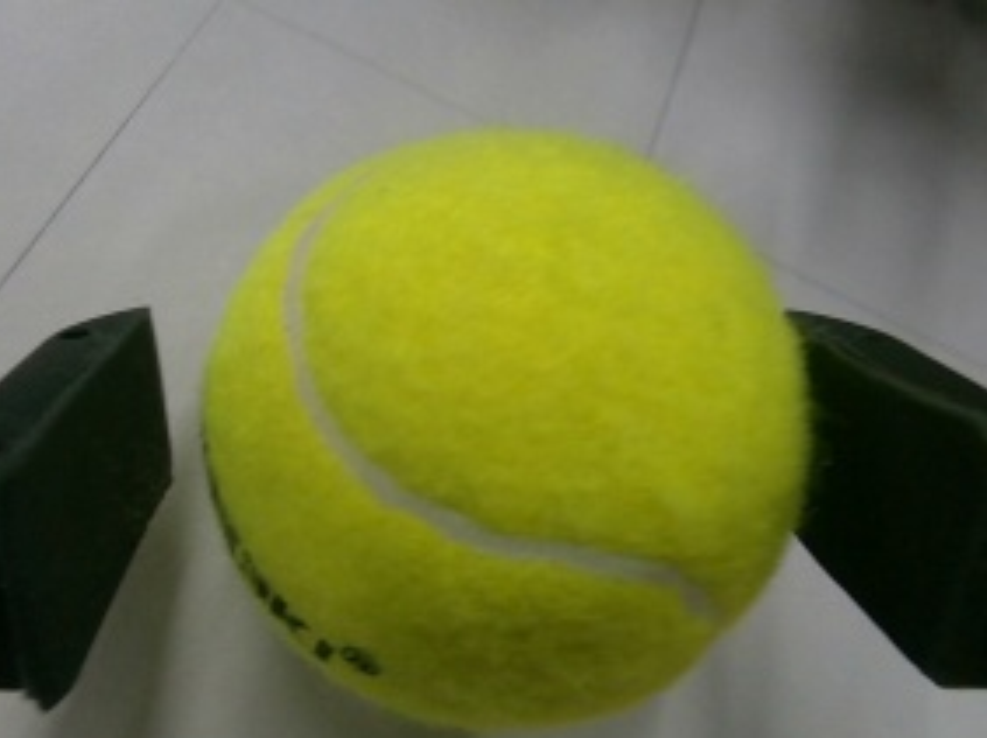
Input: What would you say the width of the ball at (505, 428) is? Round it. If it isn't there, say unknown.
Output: 0.05 meters
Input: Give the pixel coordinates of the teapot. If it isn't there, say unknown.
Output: unknown
